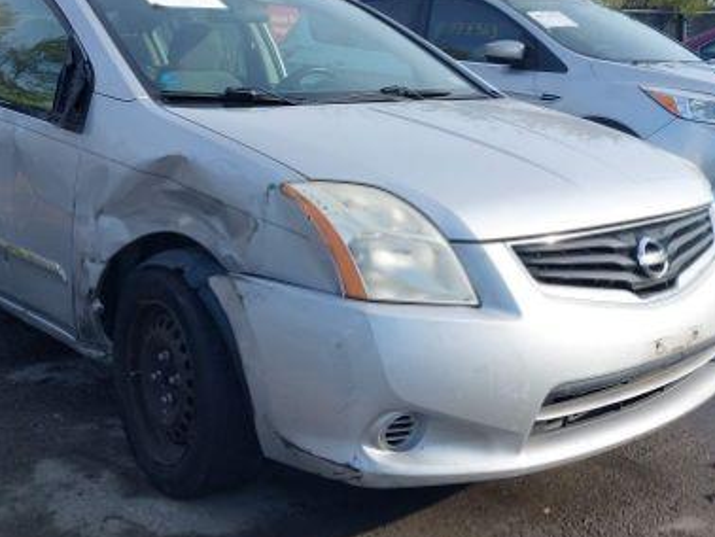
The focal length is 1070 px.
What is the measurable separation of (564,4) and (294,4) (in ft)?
11.6

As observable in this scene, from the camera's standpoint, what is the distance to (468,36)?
7332 millimetres

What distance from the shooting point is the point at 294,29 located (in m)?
4.31

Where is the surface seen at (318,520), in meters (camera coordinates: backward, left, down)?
(-3.28, 0.12, 0.77)

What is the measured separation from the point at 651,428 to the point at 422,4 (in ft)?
16.5

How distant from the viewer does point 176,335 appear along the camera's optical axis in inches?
127

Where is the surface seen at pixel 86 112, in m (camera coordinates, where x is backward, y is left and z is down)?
(-3.63, 0.93, -0.54)

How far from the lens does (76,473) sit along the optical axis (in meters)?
3.55

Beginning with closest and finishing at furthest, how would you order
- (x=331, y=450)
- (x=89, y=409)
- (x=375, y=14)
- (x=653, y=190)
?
(x=331, y=450) < (x=653, y=190) < (x=89, y=409) < (x=375, y=14)

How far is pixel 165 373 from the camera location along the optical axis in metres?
3.29

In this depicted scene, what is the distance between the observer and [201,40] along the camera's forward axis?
12.9 feet

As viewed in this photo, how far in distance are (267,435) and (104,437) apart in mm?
1095

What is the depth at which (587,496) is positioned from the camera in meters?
3.48

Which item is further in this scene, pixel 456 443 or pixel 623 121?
pixel 623 121

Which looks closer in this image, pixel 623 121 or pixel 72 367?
pixel 72 367

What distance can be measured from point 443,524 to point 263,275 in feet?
3.20

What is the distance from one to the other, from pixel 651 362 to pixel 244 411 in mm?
1168

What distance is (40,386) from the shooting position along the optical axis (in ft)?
14.2

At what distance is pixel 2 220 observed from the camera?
13.2 ft

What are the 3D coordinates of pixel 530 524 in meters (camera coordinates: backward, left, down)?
(-3.29, -0.52, 0.77)

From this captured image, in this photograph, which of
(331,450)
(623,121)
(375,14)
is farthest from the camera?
(623,121)

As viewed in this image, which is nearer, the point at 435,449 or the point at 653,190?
the point at 435,449

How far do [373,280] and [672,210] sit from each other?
1.09 m
